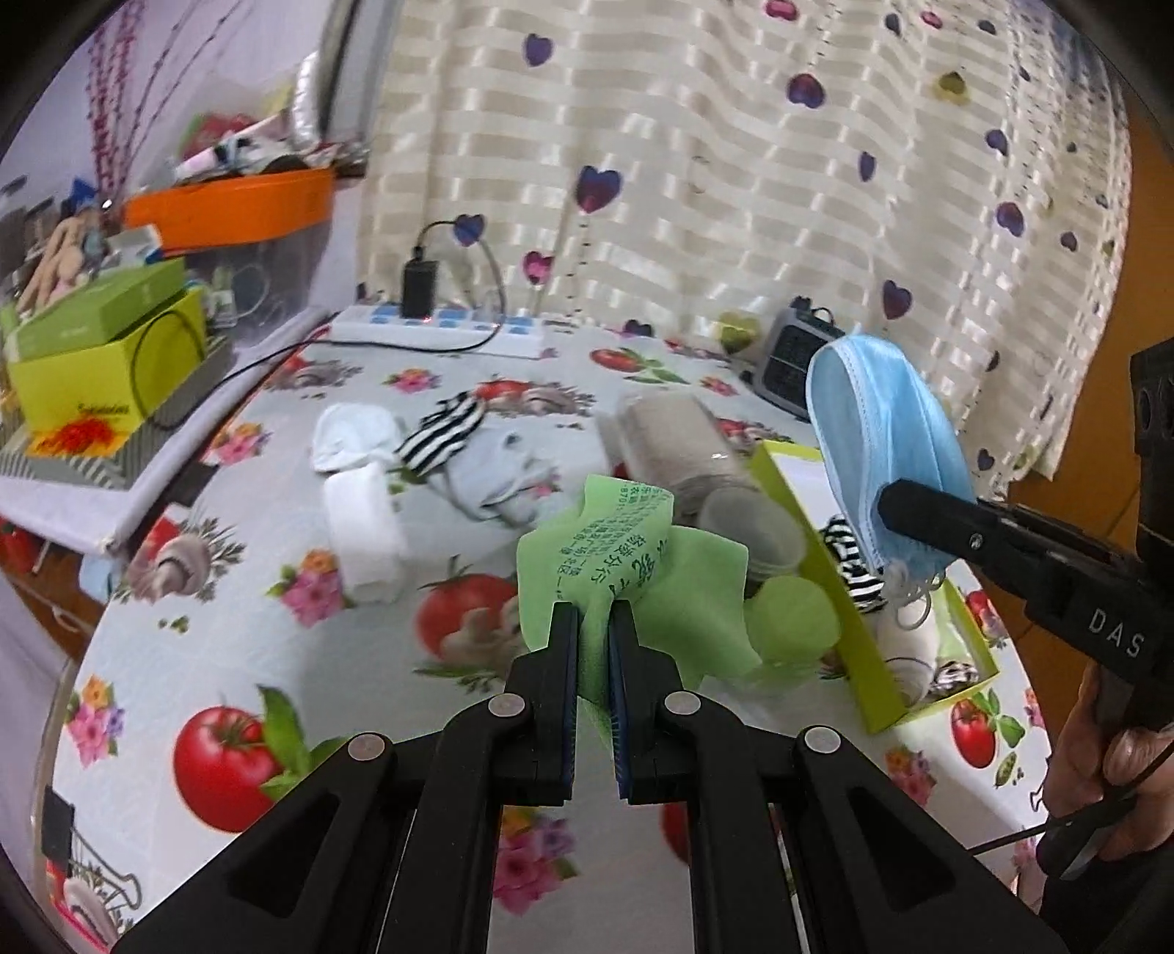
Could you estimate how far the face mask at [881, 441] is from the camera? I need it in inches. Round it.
5 in
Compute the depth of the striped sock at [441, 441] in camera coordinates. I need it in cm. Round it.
26 cm
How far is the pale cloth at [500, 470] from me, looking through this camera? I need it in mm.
270 mm
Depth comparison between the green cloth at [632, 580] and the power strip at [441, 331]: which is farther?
The power strip
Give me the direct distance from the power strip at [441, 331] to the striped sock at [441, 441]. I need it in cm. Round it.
26 cm
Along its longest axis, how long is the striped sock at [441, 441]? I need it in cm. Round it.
7 cm
